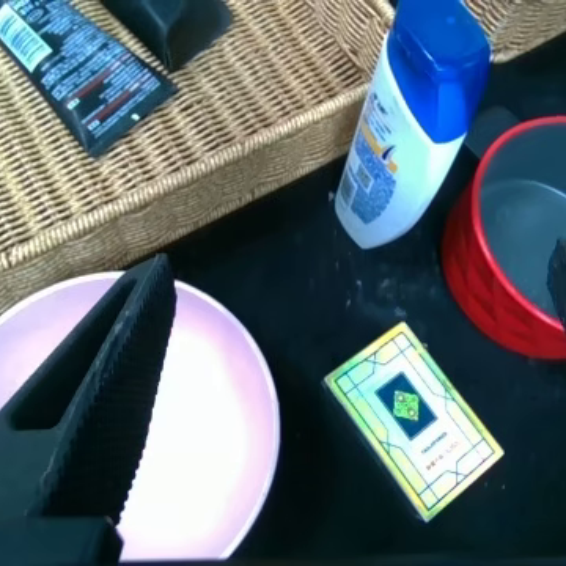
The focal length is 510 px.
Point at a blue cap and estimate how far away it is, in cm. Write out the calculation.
Pixel: (436, 44)
Edges: (393, 71), (488, 71)
Span in pixels = 488 − 393 = 95 px
Physical span ≈ 3.8 cm
Depth = focal length × physical span / span in pixels = 510 × 3.8 / 95 = 20.4 cm
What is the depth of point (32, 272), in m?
0.27
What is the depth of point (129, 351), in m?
0.09
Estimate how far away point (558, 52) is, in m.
0.43
